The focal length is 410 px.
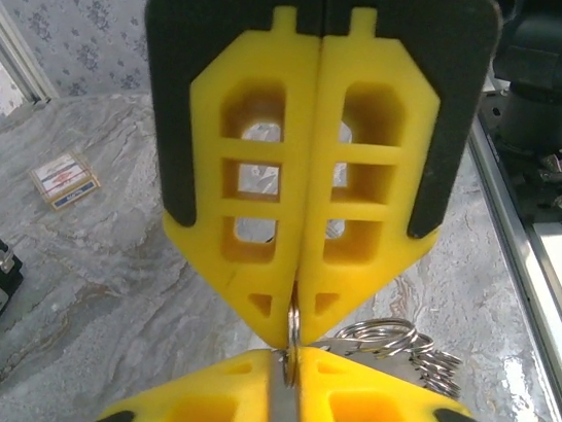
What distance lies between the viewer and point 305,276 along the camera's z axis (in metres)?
0.077

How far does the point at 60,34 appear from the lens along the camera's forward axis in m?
0.708

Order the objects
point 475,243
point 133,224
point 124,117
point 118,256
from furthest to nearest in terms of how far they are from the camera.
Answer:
point 124,117
point 133,224
point 118,256
point 475,243

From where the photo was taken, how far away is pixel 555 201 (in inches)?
13.24

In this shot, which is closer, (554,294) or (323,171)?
(323,171)

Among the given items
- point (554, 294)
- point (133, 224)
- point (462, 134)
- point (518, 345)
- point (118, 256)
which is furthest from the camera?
point (133, 224)

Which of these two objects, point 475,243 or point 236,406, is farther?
point 475,243

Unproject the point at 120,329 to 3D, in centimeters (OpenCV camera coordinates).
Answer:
(-13.3, 9.9, 33.0)

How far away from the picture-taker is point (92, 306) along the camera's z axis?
1.160 ft

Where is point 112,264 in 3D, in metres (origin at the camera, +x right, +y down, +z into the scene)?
(-0.163, 0.051, 0.386)

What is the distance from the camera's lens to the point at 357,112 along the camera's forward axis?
77 millimetres

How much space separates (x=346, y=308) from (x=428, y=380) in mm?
211

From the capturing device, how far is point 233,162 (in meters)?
0.071

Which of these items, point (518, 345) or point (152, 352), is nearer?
point (518, 345)

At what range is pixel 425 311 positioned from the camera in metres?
0.296

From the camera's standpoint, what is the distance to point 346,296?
80 millimetres

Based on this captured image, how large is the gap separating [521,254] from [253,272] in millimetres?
309

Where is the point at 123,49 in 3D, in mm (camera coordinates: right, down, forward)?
(-281, -286, 715)

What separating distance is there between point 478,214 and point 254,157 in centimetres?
33.5

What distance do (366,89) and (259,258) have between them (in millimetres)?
36

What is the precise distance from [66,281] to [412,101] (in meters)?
0.398

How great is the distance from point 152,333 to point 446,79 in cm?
31.4

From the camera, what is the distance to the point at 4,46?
2.317 feet
